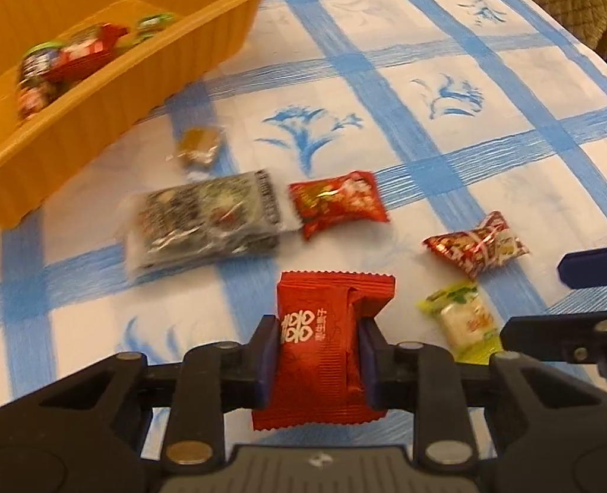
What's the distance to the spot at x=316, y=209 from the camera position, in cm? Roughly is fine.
21
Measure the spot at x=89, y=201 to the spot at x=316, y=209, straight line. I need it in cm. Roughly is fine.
13
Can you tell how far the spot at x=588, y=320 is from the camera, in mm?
128
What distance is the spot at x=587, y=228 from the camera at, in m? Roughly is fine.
0.23
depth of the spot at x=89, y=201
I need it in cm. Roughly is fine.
23
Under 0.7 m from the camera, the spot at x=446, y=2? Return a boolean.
true
